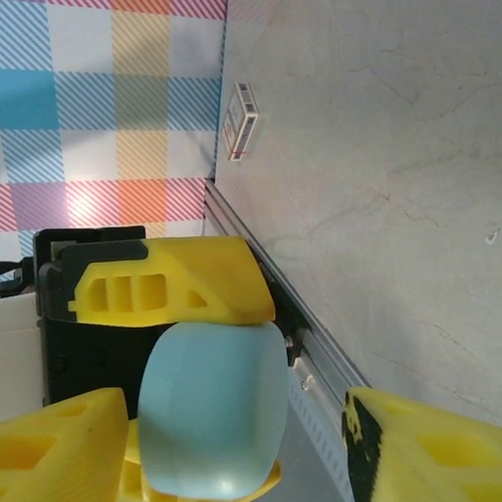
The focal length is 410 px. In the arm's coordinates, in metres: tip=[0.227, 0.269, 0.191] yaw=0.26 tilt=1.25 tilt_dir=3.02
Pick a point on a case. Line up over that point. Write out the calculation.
Case: at (207, 399)
Spot straight below the gripper: (233, 409)
Gap right in the picture ~ 0.004 m
Gap up in the picture ~ 0.005 m
Picture right, in the arm's axes = (cos(yaw), sin(yaw)) = (cos(0.26), sin(0.26)) = (0.966, 0.257)
Picture up, in the arm's axes = (-sin(yaw), cos(yaw)) = (-0.257, 0.966)
Move = gap right * picture right + gap up * picture up = 0.004 * (0.966, 0.257) + 0.005 * (-0.257, 0.966) = (0.003, 0.006) m
Goal = tip + move = (0.227, 0.269) + (0.003, 0.006) = (0.230, 0.275) m
Distance to move = sqrt(0.003**2 + 0.006**2) = 0.007 m
Lined up to begin with (within 0.02 m)? 0.007 < 0.02, so yes
